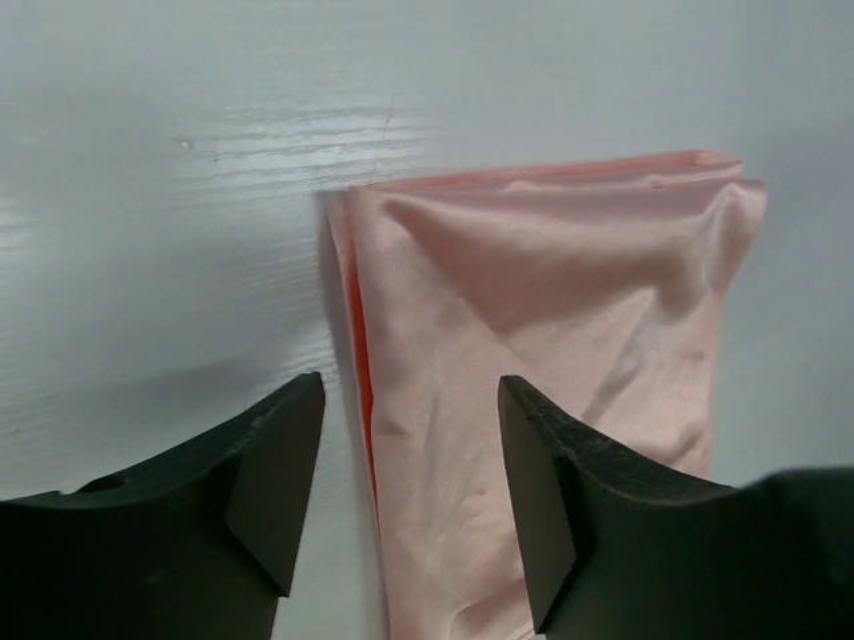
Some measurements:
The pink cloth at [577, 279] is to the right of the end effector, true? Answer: yes
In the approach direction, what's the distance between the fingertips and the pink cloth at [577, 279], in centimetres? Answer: about 9 centimetres
